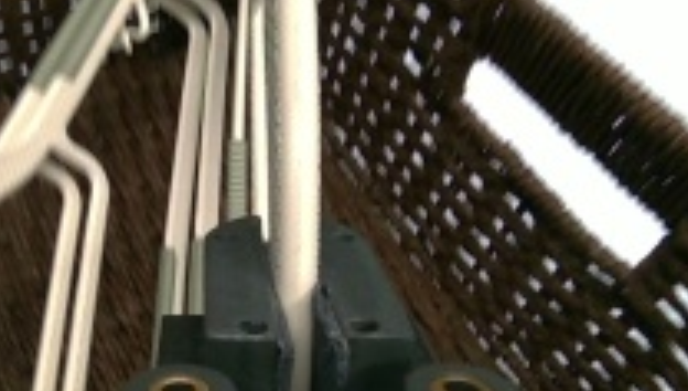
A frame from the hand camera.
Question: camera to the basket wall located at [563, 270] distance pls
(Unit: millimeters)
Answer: 245

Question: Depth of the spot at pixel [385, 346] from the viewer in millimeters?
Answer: 79

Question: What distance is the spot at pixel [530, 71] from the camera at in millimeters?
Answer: 228

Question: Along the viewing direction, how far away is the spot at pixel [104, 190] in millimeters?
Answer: 283

